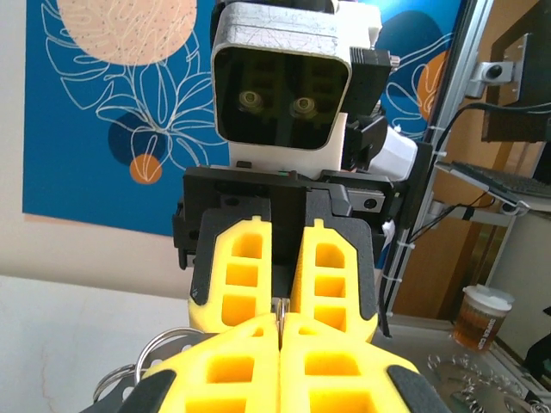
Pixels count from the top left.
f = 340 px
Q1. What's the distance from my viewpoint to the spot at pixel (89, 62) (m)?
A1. I'd say 0.610 m.

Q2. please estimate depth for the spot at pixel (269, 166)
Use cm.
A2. Maybe 17.5 cm.

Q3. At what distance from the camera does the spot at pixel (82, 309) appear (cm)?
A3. It's 62.2 cm away.

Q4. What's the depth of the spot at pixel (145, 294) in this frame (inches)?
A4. The depth is 27.9 in.

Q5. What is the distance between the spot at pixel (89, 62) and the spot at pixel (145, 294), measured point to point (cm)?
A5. Best guess: 46.3 cm.

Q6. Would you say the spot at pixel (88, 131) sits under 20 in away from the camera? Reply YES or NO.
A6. NO

